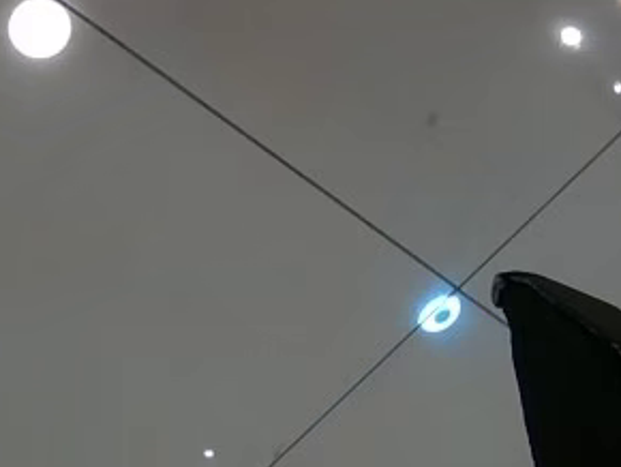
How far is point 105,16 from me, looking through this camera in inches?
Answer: 22.4
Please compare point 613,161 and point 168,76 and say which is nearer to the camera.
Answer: point 168,76
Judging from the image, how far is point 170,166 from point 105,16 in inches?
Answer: 5.1
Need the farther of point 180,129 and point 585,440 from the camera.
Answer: point 180,129
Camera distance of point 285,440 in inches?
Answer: 33.3
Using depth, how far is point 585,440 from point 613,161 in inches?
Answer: 28.8
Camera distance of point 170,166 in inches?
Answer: 25.5
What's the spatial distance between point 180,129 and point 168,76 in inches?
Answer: 1.9
